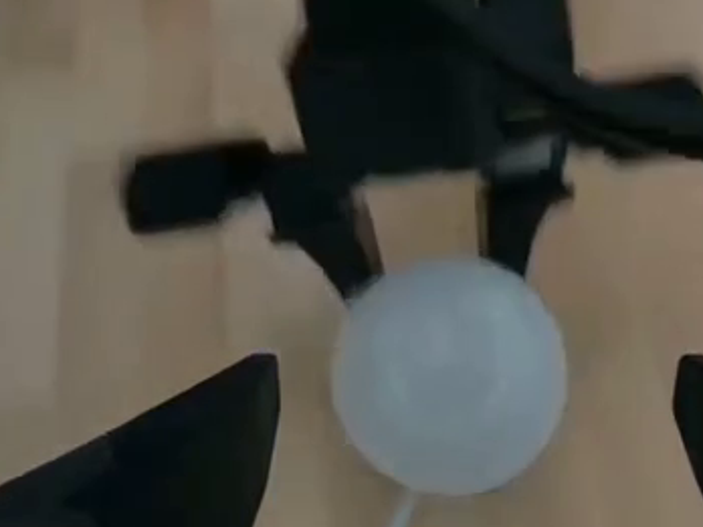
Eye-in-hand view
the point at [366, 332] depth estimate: 15.9 cm
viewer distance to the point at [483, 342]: 14.7 cm
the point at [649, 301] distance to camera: 33.4 cm
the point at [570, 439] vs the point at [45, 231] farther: the point at [45, 231]
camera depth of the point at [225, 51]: 41.3 cm
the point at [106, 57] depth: 41.6 cm
